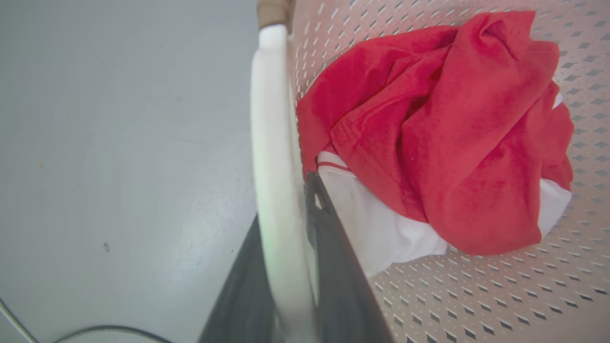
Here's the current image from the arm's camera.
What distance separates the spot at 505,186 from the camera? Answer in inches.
It's roughly 7.0 inches from the lens.
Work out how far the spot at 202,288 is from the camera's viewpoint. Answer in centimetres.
It's 33.2 centimetres away.
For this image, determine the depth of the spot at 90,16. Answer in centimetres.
Somewhere near 31.5 centimetres.
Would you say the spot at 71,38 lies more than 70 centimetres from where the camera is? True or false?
false
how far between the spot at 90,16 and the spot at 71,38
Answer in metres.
Roughly 0.044 metres.
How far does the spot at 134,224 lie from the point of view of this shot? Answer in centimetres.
It's 31.8 centimetres away.
